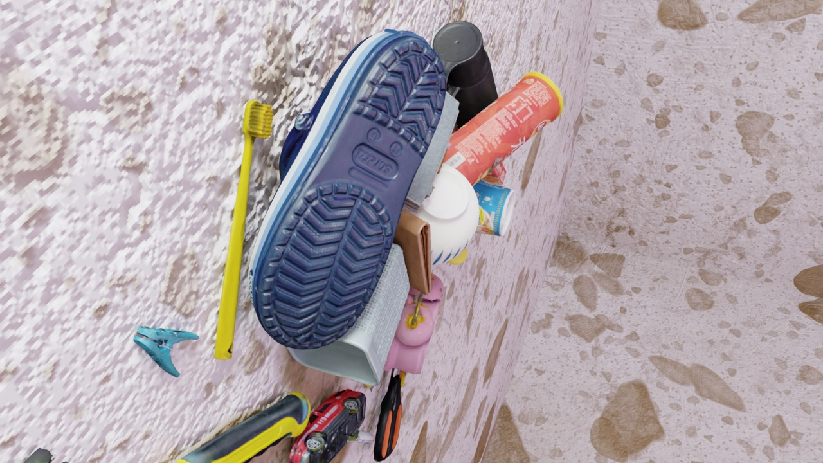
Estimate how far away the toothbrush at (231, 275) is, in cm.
42.0
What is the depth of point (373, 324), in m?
0.506
